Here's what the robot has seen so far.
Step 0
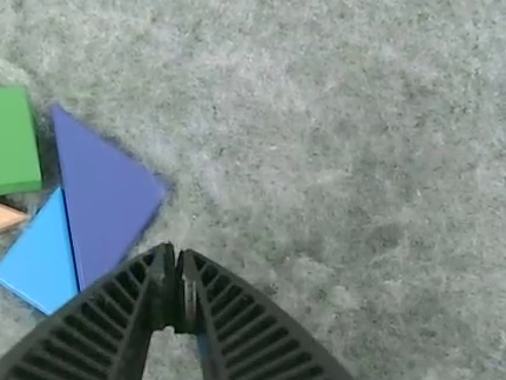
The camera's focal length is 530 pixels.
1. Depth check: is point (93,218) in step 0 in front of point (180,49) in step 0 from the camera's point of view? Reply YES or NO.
YES.
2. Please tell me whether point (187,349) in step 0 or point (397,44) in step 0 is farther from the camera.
Point (397,44) in step 0.
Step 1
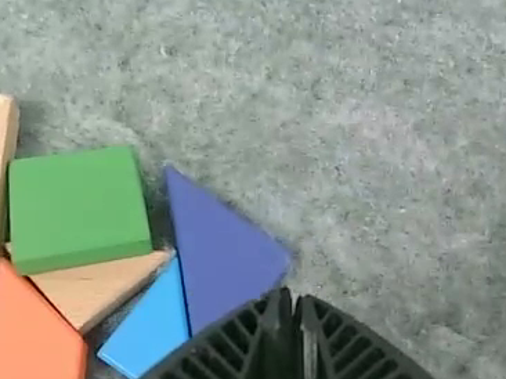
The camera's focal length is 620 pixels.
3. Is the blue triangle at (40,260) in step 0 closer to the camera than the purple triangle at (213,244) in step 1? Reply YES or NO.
YES.
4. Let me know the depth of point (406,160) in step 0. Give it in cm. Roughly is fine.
Around 21 cm.
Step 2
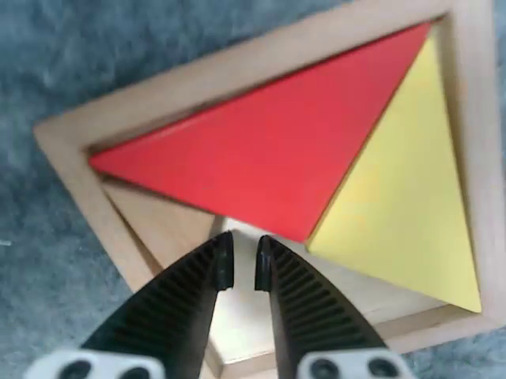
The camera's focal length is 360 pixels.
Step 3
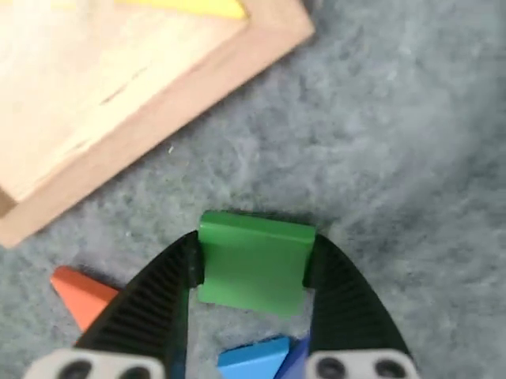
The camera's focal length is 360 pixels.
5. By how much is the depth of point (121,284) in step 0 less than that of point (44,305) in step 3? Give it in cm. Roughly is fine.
3 cm.
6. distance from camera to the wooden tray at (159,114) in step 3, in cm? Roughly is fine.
Around 9 cm.
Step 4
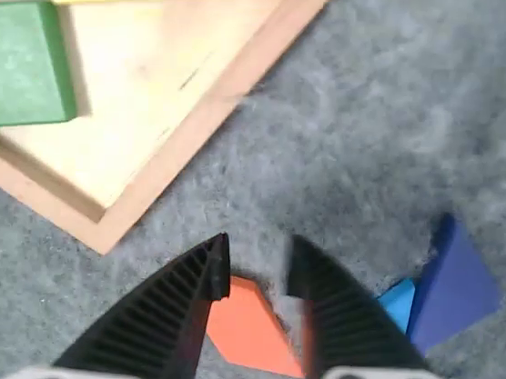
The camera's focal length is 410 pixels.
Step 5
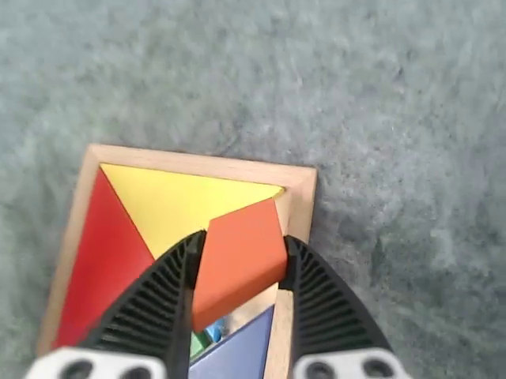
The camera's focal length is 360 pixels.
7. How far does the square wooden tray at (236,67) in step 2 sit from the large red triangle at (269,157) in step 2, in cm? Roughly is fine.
Around 3 cm.
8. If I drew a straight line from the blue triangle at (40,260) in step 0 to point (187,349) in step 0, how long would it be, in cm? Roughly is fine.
Around 5 cm.
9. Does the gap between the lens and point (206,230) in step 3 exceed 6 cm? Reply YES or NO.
YES.
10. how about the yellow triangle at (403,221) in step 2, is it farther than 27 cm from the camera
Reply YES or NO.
NO.
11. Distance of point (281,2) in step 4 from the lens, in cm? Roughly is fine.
Around 12 cm.
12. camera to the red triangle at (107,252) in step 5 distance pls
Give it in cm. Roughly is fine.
Around 18 cm.
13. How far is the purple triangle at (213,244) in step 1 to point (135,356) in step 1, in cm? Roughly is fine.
Around 4 cm.
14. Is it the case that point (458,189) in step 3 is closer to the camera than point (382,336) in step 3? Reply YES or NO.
NO.
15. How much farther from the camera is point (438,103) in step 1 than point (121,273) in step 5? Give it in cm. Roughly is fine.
5 cm.
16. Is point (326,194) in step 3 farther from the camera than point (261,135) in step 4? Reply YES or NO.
NO.
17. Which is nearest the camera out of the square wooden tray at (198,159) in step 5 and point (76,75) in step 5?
The square wooden tray at (198,159) in step 5.
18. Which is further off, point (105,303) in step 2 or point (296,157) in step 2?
Point (105,303) in step 2.
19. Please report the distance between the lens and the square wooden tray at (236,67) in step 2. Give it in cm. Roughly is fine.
Around 9 cm.
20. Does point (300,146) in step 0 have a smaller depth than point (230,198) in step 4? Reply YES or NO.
NO.
